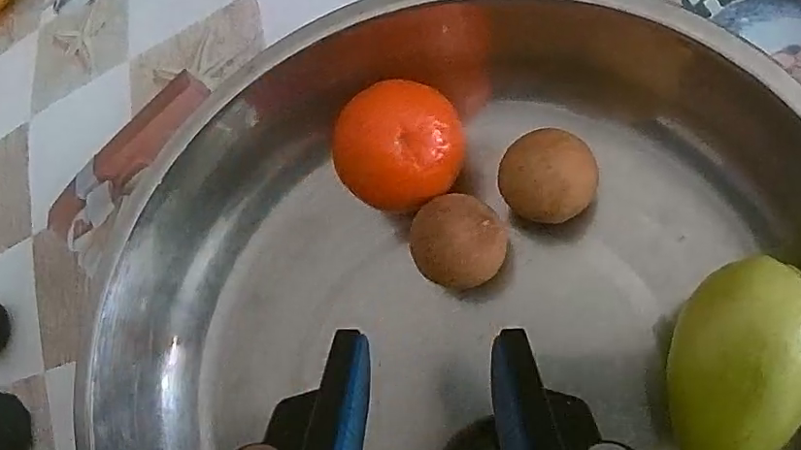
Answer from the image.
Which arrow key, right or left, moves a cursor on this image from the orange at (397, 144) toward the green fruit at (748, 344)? Right.
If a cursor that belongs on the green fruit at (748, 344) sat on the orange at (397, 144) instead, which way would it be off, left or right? Left.
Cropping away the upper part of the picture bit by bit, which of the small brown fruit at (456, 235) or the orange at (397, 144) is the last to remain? The small brown fruit.
